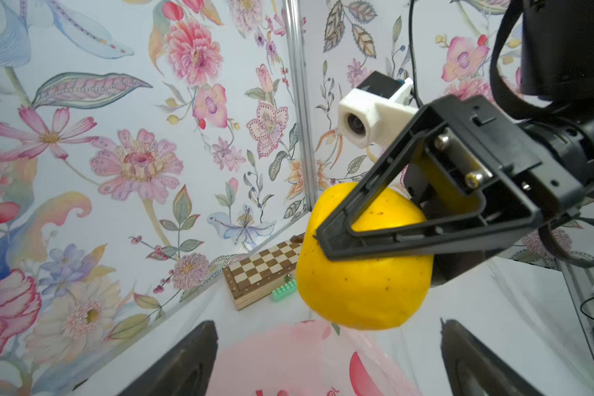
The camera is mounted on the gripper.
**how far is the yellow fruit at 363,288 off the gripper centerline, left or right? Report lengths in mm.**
right 14

